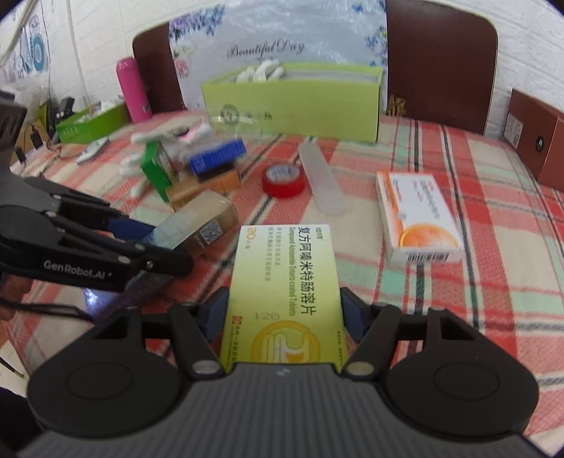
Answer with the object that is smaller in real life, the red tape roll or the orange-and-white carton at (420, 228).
The red tape roll.
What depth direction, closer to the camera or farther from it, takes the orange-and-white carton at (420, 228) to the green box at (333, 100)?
Farther.
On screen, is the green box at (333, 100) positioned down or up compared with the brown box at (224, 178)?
Up.
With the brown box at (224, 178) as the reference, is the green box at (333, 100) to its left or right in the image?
Right.
